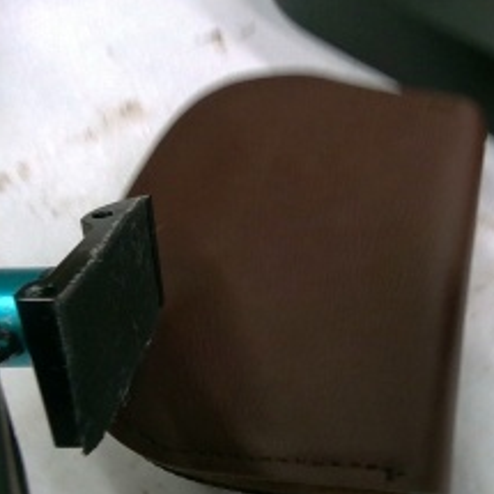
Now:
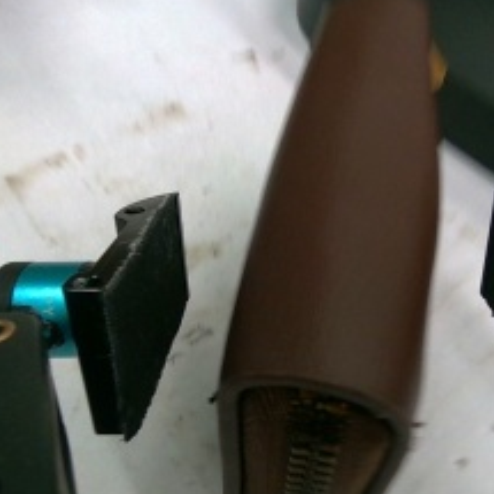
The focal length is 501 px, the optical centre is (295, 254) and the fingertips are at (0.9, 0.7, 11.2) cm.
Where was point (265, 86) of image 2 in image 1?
[234, 68]
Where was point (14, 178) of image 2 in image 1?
out of view
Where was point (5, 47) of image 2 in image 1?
out of view
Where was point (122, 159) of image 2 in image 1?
[73, 174]
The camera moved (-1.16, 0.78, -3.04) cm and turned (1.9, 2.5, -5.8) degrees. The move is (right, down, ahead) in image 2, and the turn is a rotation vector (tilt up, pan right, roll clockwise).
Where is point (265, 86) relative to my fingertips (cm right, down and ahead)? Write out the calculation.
In image 1: (234, 68)
Lens distortion: small
With the camera's turn undone = (234, 68) rotated by (-1.9, -2.5, 5.8) degrees = (231, 79)
Shift in x = 231 - 265 = -34 px
Pixels from centre = 231 - 295 = -64 px
Depth = (focal length * move right - pixels from centre * move ahead) / shift = (501 * (-1.16) - (-64) * (-3.04)) / (-34) = (-581.16 - 194.56) / (-34) = -775.72 / (-34) = 22.8 cm
Right of the camera = (x - centre x) * depth / focal length = (265 - 295) * 22.8 / 501 = -1.4 cm
Down from the camera = (y - centre y) * depth / focal length = (86 - 254) * 22.8 / 501 = -7.6 cm
From the fingertips = (right, down, depth) - fingertips = (-1.4, -7.6, 22.8) - (0.9, 0.7, 11.2) = (-2.3, -8.3, 11.6) cm
Would closing now pinch that exact spot? no
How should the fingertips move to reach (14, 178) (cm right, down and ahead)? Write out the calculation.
In image 1: out of view, so can't triangulate
Estimated depth ~ 18.7 cm
Right of the camera = (x - centre x) * depth / focal length = (14 - 295) * 18.7 / 501 = -10.5 cm
Down from the camera = (y - centre y) * depth / focal length = (178 - 254) * 18.7 / 501 = -2.8 cm
From the fingertips = (right, down, depth) - fingertips = (-10.5, -2.8, 18.7) - (0.9, 0.7, 11.2) = (-11.4, -3.5, 7.5) cm
Would closing now pinch that exact spot? no
